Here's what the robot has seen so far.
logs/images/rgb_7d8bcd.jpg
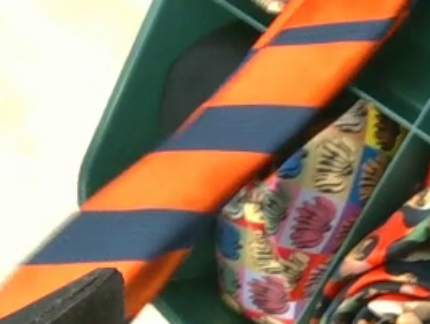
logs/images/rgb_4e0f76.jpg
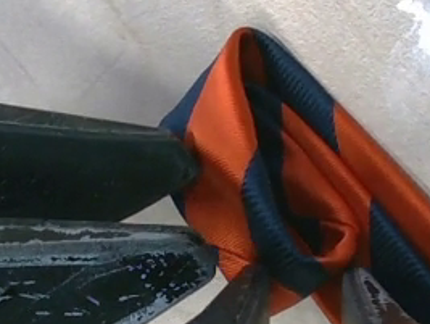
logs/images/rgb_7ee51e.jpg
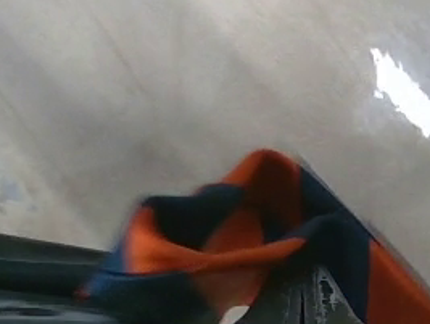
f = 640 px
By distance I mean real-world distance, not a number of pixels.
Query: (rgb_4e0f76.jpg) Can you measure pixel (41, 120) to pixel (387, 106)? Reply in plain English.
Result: Close to 74 millimetres.
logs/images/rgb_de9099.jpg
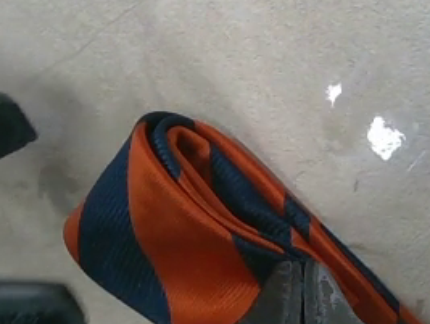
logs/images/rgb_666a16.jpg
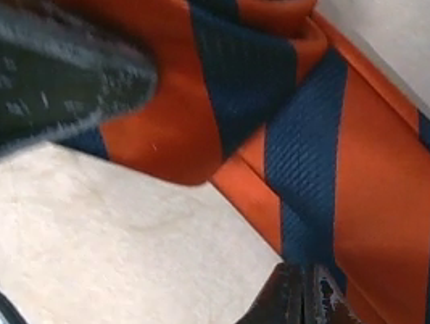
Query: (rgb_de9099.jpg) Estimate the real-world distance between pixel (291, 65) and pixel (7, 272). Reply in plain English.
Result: Somewhere around 126 millimetres.
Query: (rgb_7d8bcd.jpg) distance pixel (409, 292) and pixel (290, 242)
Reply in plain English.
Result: 43 millimetres or so.
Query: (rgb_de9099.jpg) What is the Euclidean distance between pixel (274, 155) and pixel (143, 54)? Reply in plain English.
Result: Best guess: 48 millimetres.
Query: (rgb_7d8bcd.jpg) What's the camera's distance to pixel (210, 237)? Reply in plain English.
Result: That's 271 millimetres.
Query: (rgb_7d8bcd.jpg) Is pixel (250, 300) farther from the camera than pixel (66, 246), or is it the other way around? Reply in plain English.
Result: The farther one is pixel (250, 300).
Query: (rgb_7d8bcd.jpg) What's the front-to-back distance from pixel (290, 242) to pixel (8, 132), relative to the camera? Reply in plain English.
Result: 274 millimetres more distance.
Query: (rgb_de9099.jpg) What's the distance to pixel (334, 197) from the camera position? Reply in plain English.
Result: That's 154 millimetres.
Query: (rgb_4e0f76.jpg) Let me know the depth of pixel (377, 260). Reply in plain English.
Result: I'd say 141 millimetres.
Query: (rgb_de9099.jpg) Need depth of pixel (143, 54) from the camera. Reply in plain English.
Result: The camera is 181 millimetres from pixel (143, 54).
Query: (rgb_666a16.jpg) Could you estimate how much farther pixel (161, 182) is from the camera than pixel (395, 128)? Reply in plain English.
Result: Pixel (161, 182) sits 47 millimetres further back.
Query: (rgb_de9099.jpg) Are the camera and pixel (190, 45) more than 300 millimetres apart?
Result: No.
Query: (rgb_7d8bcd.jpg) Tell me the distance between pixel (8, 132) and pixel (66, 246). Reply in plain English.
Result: About 287 millimetres, straight-line.
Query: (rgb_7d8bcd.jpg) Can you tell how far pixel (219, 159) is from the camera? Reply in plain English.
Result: Looks like 212 millimetres.
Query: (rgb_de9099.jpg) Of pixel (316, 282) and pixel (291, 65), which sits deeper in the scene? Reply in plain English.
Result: Pixel (291, 65), it's more distant.
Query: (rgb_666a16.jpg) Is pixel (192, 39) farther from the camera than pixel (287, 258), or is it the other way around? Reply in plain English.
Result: I'd go with pixel (287, 258).
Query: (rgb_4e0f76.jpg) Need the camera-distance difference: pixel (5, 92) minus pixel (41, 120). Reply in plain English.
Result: 100 millimetres, approximately.
